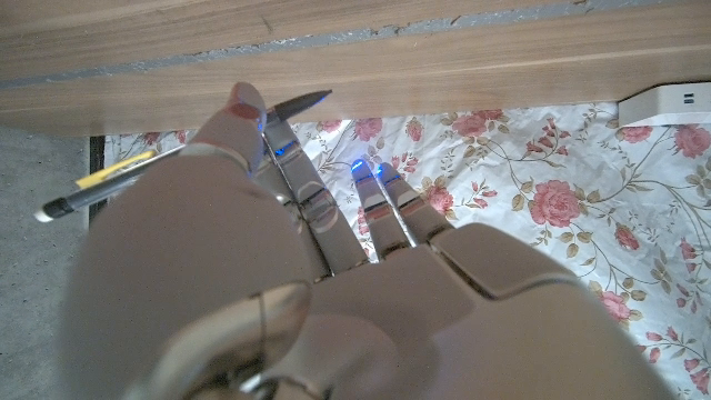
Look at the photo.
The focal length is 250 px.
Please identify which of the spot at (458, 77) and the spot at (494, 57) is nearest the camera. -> spot at (494, 57)
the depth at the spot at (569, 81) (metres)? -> 0.385
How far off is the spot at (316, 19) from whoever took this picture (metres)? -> 0.253
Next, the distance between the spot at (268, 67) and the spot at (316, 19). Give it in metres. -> 0.115
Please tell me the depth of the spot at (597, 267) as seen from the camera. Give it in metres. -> 0.421
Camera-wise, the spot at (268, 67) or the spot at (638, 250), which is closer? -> spot at (268, 67)
